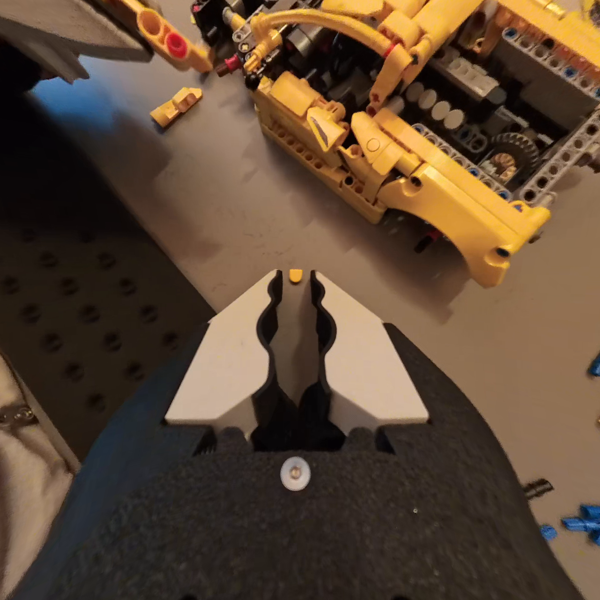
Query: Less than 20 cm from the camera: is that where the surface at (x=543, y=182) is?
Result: Yes
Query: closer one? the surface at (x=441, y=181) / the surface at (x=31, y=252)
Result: The surface at (x=441, y=181)
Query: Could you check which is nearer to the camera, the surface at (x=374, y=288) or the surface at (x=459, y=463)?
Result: The surface at (x=459, y=463)
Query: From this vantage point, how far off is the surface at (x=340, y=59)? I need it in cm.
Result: About 13.1 cm
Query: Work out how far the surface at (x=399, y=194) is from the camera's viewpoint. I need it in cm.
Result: About 12.0 cm
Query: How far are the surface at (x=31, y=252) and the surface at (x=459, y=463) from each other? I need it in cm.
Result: About 22.1 cm
